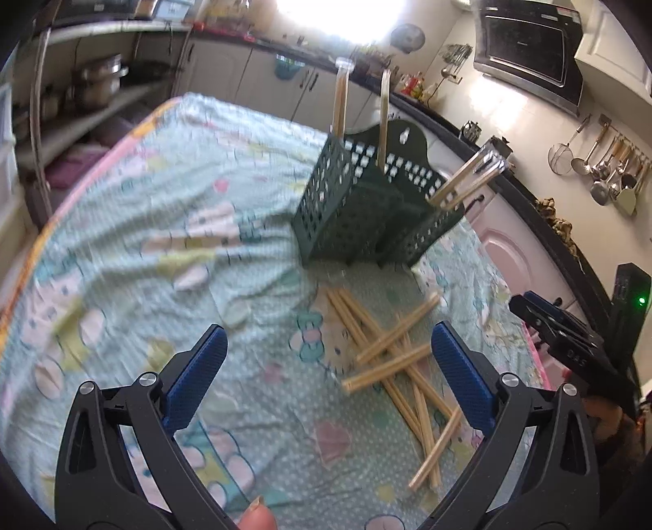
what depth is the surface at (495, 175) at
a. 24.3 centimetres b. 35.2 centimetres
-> a.
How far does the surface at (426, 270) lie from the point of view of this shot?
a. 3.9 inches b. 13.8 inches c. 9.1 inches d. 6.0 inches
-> b.
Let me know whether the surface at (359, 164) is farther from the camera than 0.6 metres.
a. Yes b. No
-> b.
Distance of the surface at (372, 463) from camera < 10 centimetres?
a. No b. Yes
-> a.
